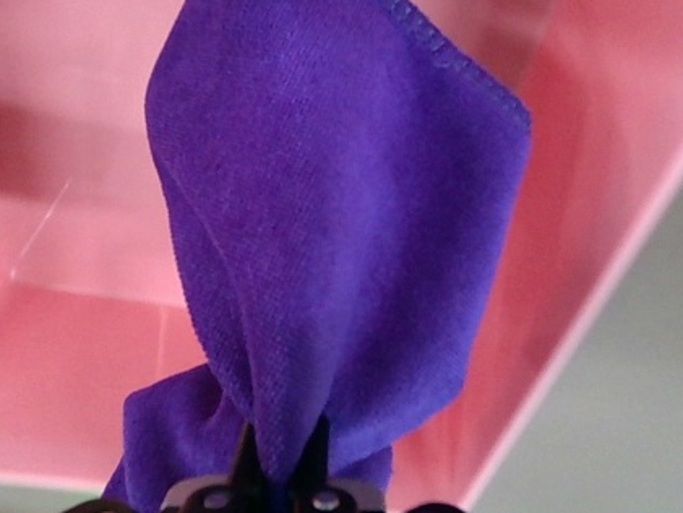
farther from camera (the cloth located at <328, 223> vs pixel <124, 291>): pixel <124, 291>
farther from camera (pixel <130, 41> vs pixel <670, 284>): pixel <670, 284>
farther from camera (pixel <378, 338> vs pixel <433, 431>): pixel <433, 431>
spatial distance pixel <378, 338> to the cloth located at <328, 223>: 1.3 in
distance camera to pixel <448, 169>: 6.2 in
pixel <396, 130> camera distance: 6.0 in
